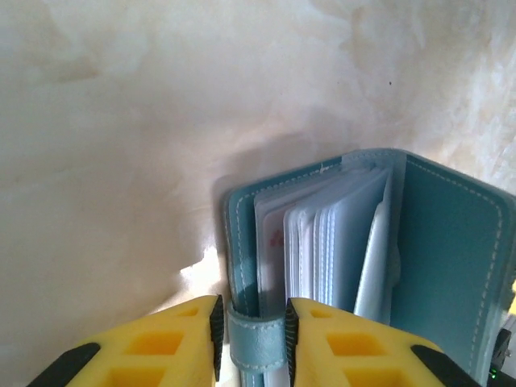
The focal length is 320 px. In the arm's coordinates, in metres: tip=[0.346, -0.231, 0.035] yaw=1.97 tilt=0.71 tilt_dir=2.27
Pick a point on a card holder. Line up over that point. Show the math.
Card holder: pixel (450, 260)
Going straight down, the gripper lands at: (230, 293)
Error right in the picture ≈ 0.064 m
Error up in the picture ≈ 0.009 m
Picture right, in the arm's axes = (cos(yaw), sin(yaw)) = (cos(1.97), sin(1.97)) = (-0.389, 0.921)
Picture up, in the arm's axes = (-sin(yaw), cos(yaw)) = (-0.921, -0.389)
Move = error right × picture right + error up × picture up = 0.064 × (-0.389, 0.921) + 0.009 × (-0.921, -0.389) = (-0.033, 0.055) m
Target = tip + move = (0.346, -0.231) + (-0.033, 0.055) = (0.313, -0.176) m
Length of the move = √((-0.033)² + 0.055²) = 0.064 m
Already lined up (within 0.02 m)? 0.064 ≥ 0.02, so no
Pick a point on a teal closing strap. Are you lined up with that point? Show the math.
Teal closing strap: pixel (256, 339)
Going straight down, the gripper lands at: (230, 293)
Error right in the picture ≈ 0.003 m
Error up in the picture ≈ -0.012 m
Picture right, in the arm's axes = (cos(yaw), sin(yaw)) = (cos(1.97), sin(1.97)) = (-0.389, 0.921)
Picture up, in the arm's axes = (-sin(yaw), cos(yaw)) = (-0.921, -0.389)
Move = error right × picture right + error up × picture up = 0.003 × (-0.389, 0.921) + (-0.012) × (-0.921, -0.389) = (0.010, 0.007) m
Target = tip + move = (0.346, -0.231) + (0.010, 0.007) = (0.356, -0.224) m
Length of the move = √(0.010² + 0.007²) = 0.012 m
Lined up (within 0.02 m)? 0.012 < 0.02, so yes
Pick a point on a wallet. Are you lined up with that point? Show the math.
Wallet: pixel (384, 235)
Going straight down, the gripper lands at: (230, 293)
Error right in the picture ≈ 0.063 m
Error up in the picture ≈ 0.010 m
Picture right, in the arm's axes = (cos(yaw), sin(yaw)) = (cos(1.97), sin(1.97)) = (-0.389, 0.921)
Picture up, in the arm's axes = (-sin(yaw), cos(yaw)) = (-0.921, -0.389)
Move = error right × picture right + error up × picture up = 0.063 × (-0.389, 0.921) + 0.010 × (-0.921, -0.389) = (-0.034, 0.054) m
Target = tip + move = (0.346, -0.231) + (-0.034, 0.054) = (0.312, -0.177) m
Length of the move = √((-0.034)² + 0.054²) = 0.064 m
Lined up (within 0.02 m)? 0.064 ≥ 0.02, so no
